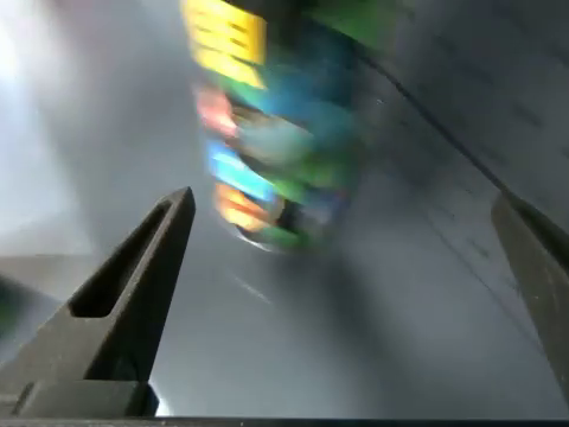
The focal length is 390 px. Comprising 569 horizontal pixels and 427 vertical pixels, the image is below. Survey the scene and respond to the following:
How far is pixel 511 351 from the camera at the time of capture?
19.4cm

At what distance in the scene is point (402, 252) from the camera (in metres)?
0.232

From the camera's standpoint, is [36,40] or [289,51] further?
[36,40]

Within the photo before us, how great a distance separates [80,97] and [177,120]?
0.071 m

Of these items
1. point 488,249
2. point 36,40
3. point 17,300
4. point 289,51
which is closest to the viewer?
point 289,51

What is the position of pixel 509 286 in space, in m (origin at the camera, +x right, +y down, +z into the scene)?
(0.108, 0.035, 0.177)

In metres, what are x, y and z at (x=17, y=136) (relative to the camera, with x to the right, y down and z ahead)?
(-0.170, -0.049, 0.263)

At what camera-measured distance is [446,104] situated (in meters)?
0.170

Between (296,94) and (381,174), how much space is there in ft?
0.398

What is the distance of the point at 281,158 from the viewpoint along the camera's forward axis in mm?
150

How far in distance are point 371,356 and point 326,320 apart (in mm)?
30

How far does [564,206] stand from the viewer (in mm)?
138

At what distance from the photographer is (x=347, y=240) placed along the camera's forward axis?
0.235 meters

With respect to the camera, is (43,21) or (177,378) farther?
(43,21)

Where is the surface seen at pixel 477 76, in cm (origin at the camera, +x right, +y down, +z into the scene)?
(7.8, -5.6, 15.0)

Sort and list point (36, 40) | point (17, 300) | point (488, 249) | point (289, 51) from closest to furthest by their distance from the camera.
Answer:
point (289, 51), point (488, 249), point (17, 300), point (36, 40)

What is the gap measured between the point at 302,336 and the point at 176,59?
0.765 ft

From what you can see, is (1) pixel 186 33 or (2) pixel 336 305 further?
(1) pixel 186 33

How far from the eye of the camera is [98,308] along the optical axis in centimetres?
8.4

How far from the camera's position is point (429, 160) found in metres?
0.192

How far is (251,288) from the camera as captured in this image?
0.219 meters

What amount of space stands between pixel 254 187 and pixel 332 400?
113 mm

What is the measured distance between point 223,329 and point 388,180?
0.125 meters
